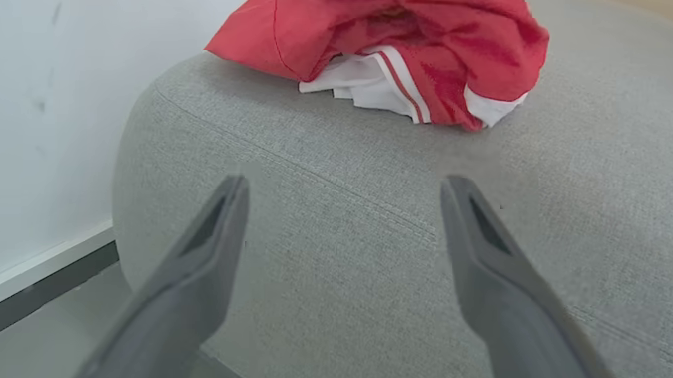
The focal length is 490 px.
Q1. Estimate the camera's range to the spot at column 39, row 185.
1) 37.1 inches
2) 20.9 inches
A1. 2)

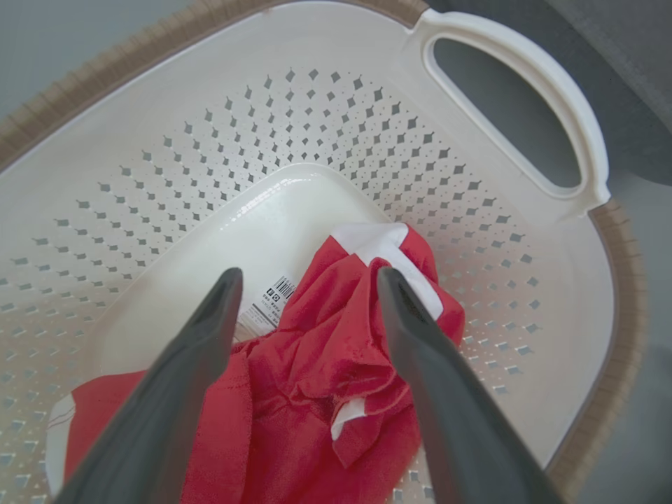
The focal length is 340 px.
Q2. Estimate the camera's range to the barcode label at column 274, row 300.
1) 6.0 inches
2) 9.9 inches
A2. 2)

